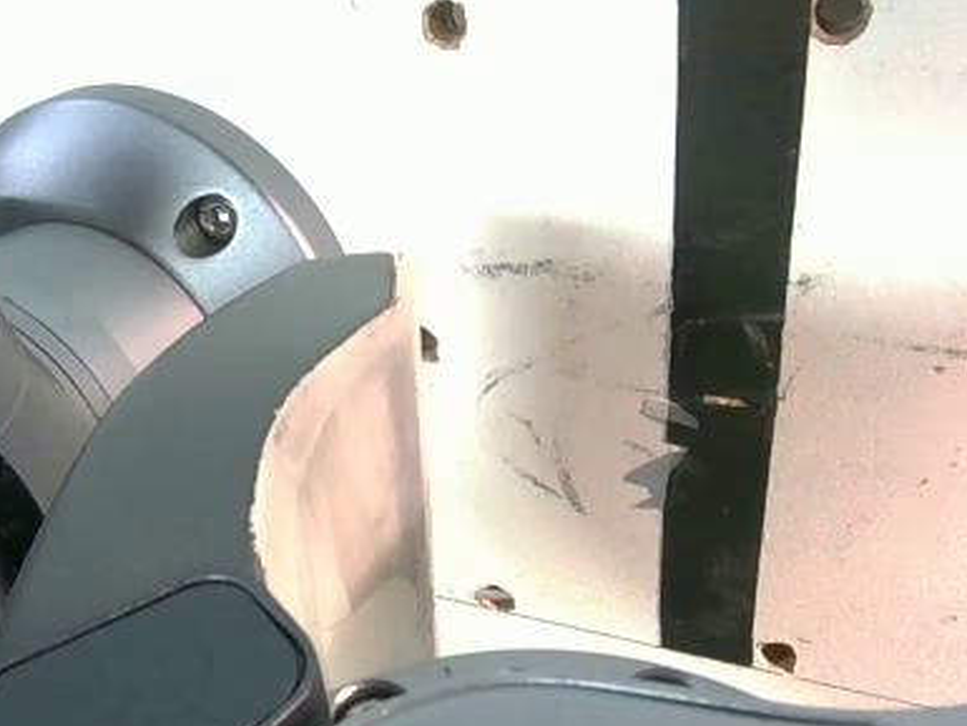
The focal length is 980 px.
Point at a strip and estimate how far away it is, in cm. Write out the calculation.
Location: (737, 297)
Edge pixels: (670, 295), (785, 305)
Size in pixels = √((785 − 670)² + (305 − 295)²) = 115 px
Actual size ≈ 2.1 cm
Distance from the camera = focal length × actual size / size in pixels = 980 × 2.1 / 115 = 17.9 cm
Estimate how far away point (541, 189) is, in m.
0.185
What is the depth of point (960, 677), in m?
0.202
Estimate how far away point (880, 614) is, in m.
0.202
